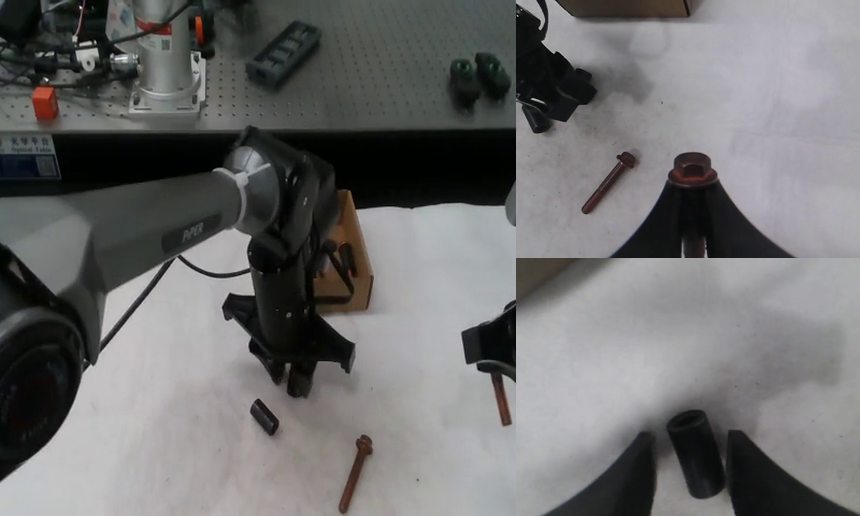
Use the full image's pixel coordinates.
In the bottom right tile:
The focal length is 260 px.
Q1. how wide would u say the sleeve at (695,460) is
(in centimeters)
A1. 1.8 cm

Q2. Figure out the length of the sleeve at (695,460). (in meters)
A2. 0.038 m

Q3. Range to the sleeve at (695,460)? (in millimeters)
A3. 108 mm

